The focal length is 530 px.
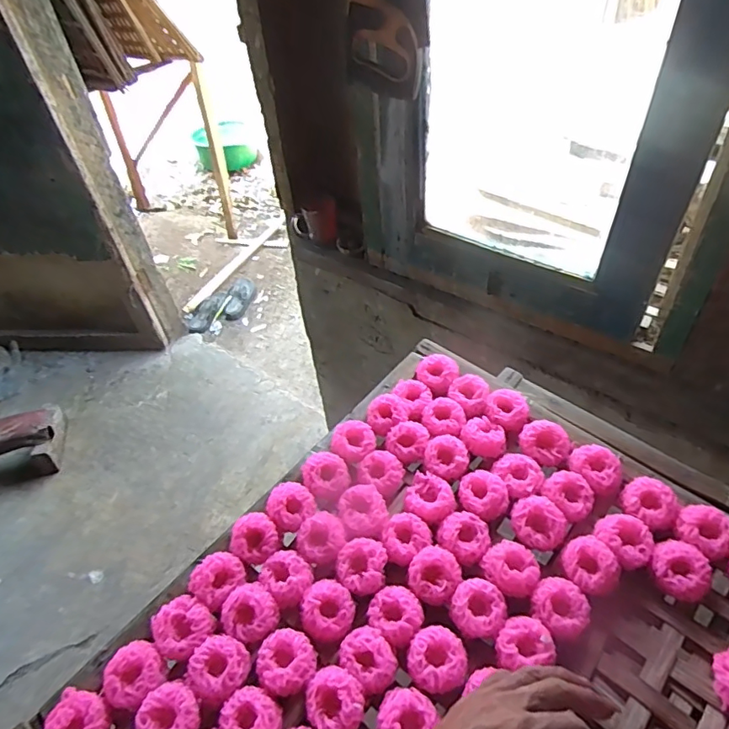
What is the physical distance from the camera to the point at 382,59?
28.95 inches

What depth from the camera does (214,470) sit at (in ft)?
5.611

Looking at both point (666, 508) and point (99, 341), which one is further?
point (99, 341)

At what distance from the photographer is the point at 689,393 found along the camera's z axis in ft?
2.565

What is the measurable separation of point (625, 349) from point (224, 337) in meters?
1.617

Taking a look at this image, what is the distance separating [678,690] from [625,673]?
43 millimetres

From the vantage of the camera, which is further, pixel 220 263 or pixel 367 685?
pixel 220 263

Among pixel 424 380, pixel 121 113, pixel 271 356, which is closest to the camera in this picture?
pixel 424 380

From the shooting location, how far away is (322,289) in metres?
1.154

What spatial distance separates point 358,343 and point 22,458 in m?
1.274

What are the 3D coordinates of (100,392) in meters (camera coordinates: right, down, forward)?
(-1.008, 0.108, 2.020)

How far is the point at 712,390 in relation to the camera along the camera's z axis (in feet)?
2.491

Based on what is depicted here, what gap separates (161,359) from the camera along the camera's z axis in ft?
6.727

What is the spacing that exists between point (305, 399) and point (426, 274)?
3.229 ft

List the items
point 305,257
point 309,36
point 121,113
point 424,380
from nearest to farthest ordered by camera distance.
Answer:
1. point 424,380
2. point 309,36
3. point 305,257
4. point 121,113

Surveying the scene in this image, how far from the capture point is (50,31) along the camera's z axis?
1.235 m

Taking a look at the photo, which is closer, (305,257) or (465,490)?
(465,490)

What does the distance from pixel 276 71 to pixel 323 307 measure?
48.1 centimetres

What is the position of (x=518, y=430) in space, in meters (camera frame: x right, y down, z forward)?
(0.184, 0.079, 0.632)

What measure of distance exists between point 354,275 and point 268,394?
915 mm

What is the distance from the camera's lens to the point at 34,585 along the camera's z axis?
1550 millimetres

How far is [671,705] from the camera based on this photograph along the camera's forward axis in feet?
1.488

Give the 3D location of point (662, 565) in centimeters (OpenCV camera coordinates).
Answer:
(28.7, 19.3, 50.9)
